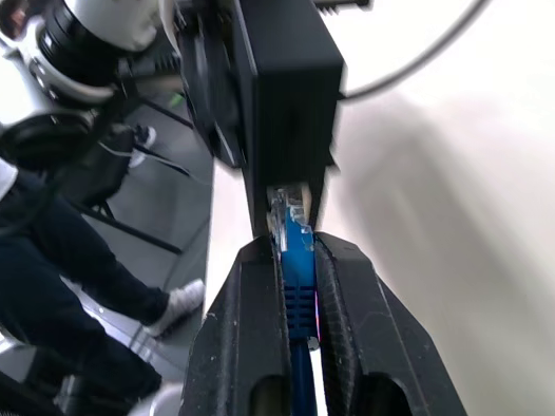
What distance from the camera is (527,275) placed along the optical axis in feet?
0.58

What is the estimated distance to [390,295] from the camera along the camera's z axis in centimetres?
7.1

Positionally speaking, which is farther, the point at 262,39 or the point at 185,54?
the point at 185,54

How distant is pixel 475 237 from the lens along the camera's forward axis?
0.20 meters

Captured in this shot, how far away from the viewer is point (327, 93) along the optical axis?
3.54 inches

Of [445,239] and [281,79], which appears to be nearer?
[281,79]

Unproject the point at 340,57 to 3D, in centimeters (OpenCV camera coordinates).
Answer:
(1.3, -3.2, 8.9)

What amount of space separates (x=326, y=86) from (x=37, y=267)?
3.030ft

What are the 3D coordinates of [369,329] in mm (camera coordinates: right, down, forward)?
(14, 18, 64)

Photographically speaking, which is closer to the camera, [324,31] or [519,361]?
[324,31]

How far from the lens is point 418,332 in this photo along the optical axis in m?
0.07

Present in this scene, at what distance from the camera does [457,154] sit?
0.24 meters

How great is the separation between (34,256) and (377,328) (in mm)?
948

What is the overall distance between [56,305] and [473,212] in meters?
0.88

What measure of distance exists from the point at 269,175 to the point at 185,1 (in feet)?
0.22

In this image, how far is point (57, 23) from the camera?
0.22 meters

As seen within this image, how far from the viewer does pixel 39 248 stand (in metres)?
0.90
